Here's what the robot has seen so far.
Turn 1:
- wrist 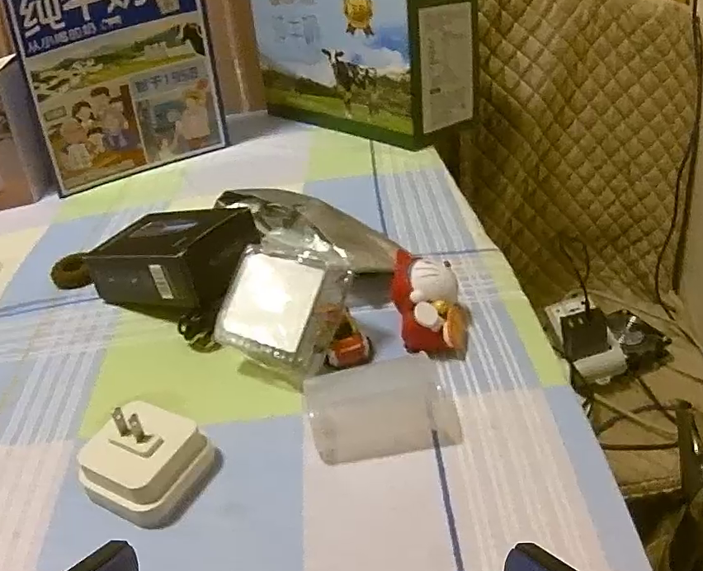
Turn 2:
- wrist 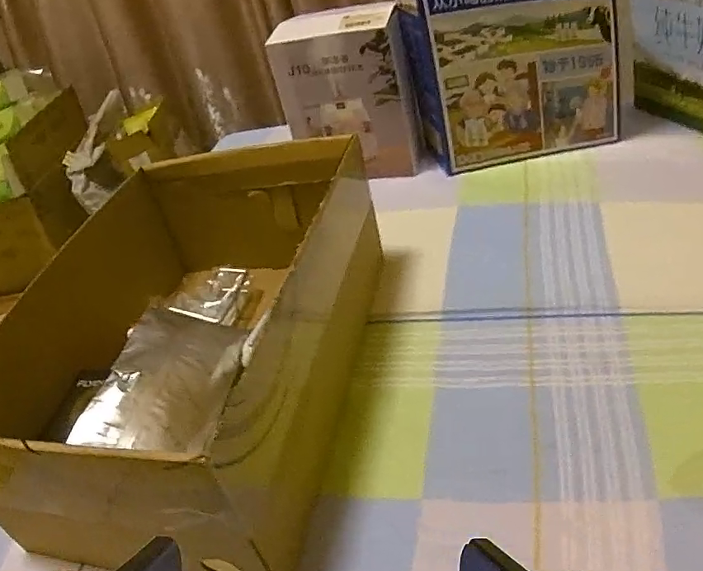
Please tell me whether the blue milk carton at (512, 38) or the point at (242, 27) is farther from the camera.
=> the point at (242, 27)
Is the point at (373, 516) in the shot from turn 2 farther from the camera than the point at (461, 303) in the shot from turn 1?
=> nope
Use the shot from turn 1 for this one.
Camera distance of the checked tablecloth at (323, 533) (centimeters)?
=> 29.1 cm
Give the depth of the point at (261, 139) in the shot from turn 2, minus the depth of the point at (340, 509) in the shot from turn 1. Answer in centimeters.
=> 58.2 cm
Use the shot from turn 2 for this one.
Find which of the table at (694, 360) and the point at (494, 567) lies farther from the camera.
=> the table at (694, 360)
